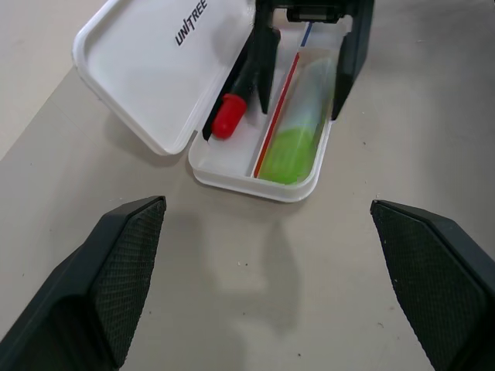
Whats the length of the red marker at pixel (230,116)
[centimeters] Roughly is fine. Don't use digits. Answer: four centimetres
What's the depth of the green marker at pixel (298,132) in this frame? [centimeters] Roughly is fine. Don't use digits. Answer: twenty-one centimetres
